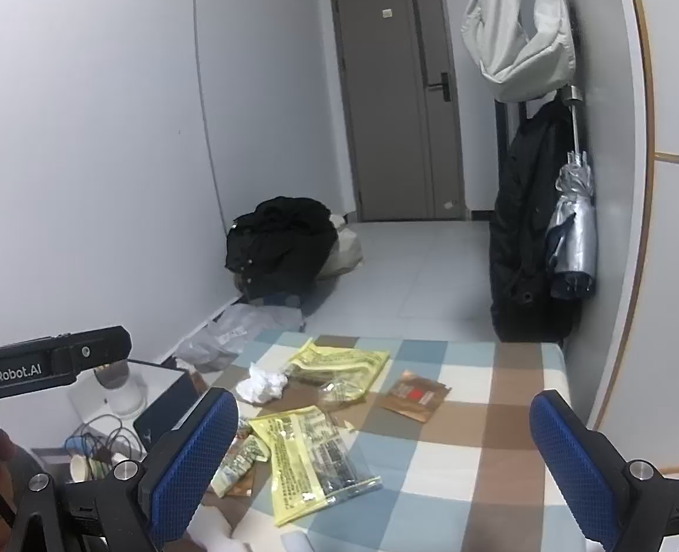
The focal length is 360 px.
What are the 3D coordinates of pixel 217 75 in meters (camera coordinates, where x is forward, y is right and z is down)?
(1.380, -0.572, -0.888)

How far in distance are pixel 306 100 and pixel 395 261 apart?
1.208m

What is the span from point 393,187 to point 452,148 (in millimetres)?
535

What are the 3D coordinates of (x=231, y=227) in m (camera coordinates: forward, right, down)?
(1.567, -0.485, -0.217)

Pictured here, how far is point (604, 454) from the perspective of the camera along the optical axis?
6.1 cm

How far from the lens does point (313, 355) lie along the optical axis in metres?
0.486

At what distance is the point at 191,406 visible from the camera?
2.902ft

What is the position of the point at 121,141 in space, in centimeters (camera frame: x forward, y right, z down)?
(99.8, -74.6, -44.8)

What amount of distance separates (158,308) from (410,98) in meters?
2.100

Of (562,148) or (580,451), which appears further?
(562,148)

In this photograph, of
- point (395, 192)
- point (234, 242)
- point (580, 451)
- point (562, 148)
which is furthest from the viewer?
point (395, 192)

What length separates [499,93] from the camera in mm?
475

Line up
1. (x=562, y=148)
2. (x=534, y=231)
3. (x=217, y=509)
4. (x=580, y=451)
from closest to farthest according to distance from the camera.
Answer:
(x=580, y=451)
(x=217, y=509)
(x=562, y=148)
(x=534, y=231)

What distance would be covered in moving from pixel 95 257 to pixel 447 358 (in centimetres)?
106.1

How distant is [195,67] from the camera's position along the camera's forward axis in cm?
125.2

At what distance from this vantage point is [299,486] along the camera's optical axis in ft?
0.932

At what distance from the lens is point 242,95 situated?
61.95 inches

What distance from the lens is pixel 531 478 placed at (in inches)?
9.67

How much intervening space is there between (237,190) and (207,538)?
1.539 m

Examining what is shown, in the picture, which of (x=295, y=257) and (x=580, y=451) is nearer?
(x=580, y=451)

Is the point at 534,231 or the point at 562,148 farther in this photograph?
the point at 534,231

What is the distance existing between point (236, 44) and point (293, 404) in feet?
5.636

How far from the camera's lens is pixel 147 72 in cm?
103.5
